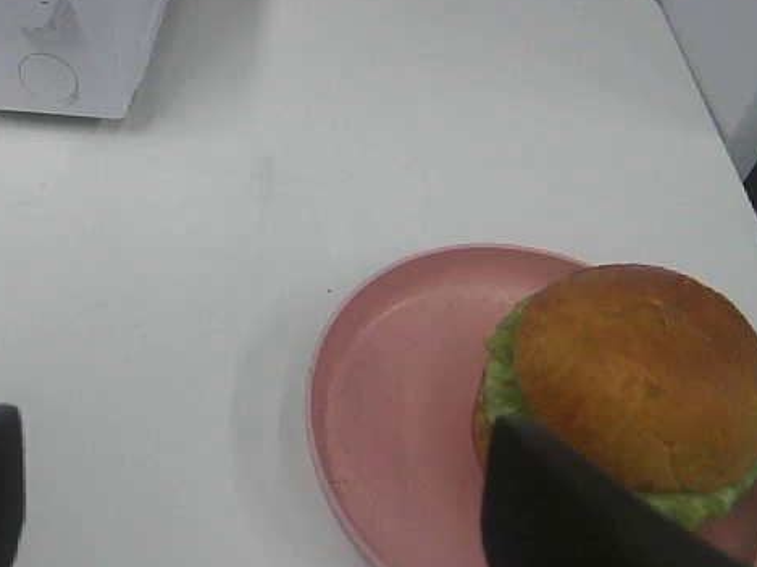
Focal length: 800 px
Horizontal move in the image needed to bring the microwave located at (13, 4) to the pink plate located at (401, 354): right.
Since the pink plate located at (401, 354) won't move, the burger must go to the left in the image to meet it.
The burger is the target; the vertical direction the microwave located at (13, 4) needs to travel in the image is down.
